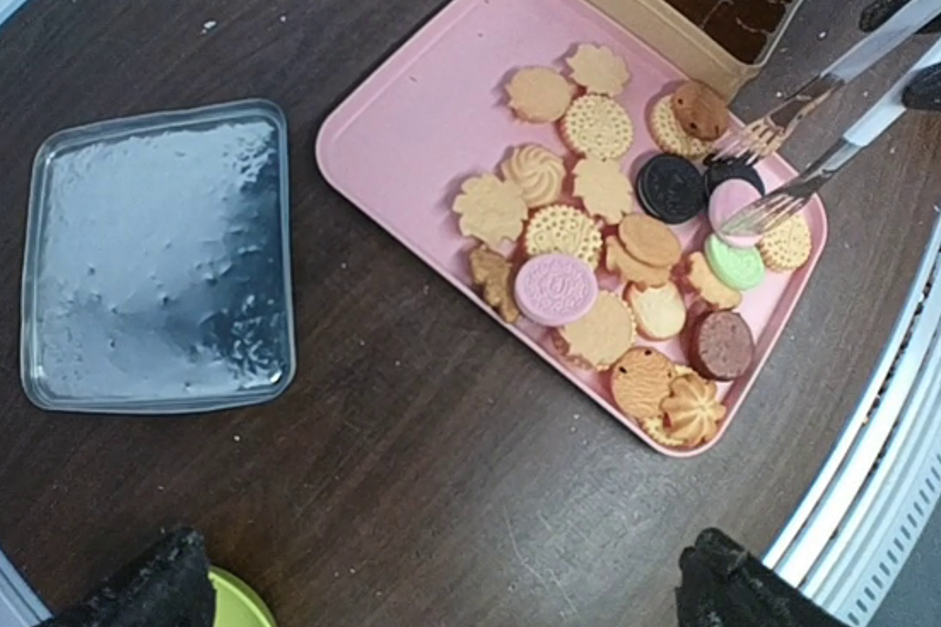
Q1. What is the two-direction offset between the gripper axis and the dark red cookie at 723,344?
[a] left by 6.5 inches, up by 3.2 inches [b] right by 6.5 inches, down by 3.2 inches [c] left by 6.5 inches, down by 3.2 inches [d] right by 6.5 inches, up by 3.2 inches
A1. b

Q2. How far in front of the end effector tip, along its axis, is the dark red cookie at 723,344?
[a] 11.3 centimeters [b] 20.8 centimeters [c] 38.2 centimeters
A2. b

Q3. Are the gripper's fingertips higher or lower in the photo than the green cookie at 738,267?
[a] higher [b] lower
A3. b

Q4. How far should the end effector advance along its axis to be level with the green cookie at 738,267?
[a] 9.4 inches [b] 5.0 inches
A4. a

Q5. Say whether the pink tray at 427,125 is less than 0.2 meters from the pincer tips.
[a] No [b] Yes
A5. a

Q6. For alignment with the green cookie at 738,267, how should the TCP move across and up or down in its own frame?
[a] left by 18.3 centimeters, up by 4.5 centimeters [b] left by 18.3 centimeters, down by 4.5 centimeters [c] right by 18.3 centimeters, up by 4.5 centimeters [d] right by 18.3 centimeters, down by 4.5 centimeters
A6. d

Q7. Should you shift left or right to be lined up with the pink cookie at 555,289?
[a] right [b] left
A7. a

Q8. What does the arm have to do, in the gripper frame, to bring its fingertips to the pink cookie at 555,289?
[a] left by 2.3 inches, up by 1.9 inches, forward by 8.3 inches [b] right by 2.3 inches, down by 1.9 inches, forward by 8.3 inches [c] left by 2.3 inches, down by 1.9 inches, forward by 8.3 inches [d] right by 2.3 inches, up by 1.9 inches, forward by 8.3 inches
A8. b

